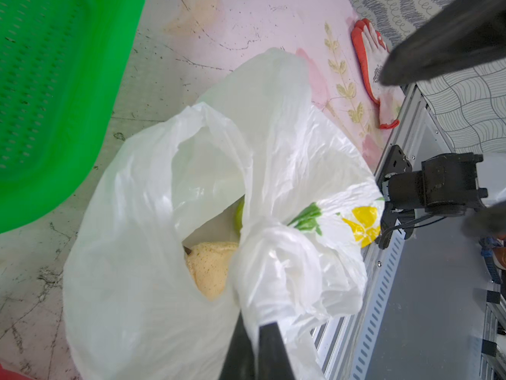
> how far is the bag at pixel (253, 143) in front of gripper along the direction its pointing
67 millimetres
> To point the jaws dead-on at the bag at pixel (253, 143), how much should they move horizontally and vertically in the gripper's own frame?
left 2 millimetres, up 38 millimetres
